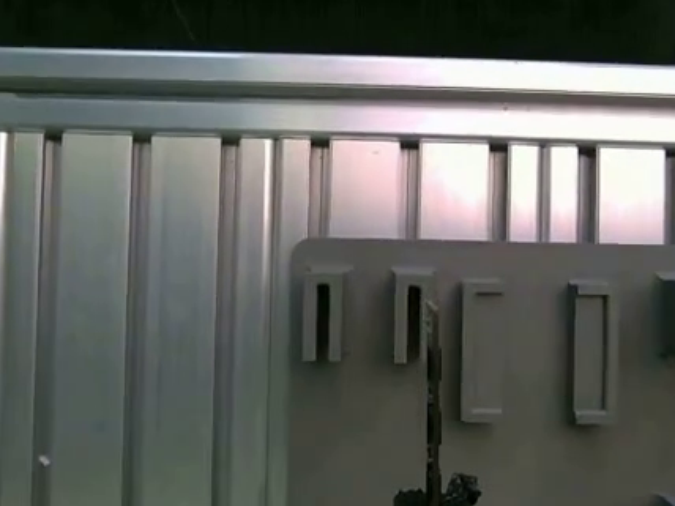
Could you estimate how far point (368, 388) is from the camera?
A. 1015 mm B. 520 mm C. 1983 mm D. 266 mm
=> D.
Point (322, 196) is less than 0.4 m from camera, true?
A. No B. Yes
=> B.
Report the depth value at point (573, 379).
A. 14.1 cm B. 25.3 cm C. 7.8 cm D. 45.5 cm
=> B.
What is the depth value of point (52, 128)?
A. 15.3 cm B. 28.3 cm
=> B.
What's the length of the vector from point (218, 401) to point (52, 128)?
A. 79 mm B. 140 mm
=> B.
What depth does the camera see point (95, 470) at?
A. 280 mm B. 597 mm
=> A.
